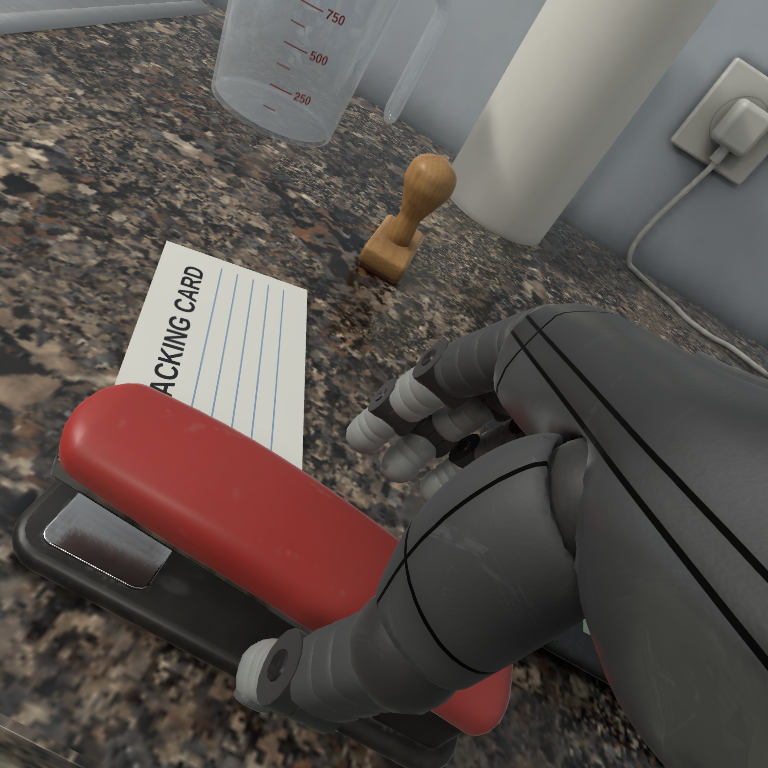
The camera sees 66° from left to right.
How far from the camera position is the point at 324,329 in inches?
12.41

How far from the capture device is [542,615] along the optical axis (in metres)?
0.08

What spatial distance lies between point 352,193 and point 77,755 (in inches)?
15.28

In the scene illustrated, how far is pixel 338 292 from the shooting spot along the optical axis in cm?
34.6

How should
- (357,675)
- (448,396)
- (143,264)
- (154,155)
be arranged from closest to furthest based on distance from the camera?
(357,675)
(448,396)
(143,264)
(154,155)

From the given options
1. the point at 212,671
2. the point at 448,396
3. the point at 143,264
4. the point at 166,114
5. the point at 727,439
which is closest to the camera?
the point at 727,439

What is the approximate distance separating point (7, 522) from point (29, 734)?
2.36 inches

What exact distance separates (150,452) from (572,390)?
105 millimetres

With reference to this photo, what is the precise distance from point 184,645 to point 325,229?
284 mm

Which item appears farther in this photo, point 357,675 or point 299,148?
point 299,148

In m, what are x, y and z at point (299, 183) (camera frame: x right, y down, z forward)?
(-0.060, -0.142, 0.421)

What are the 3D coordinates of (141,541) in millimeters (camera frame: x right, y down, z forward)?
(-74, 48, 182)

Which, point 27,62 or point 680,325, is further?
point 680,325

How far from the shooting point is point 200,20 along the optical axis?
0.56 m

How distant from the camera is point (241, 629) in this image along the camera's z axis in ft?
0.58

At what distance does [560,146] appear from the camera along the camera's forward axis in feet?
1.57

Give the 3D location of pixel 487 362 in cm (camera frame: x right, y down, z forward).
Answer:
(2.2, -0.5, 12.9)

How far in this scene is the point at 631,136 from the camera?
1.969ft

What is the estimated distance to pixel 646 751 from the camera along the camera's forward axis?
22.4 cm

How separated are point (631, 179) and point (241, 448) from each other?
59.6cm

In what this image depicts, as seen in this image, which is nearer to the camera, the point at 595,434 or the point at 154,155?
the point at 595,434

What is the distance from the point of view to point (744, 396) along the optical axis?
0.07 m

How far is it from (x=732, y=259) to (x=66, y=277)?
0.65 m
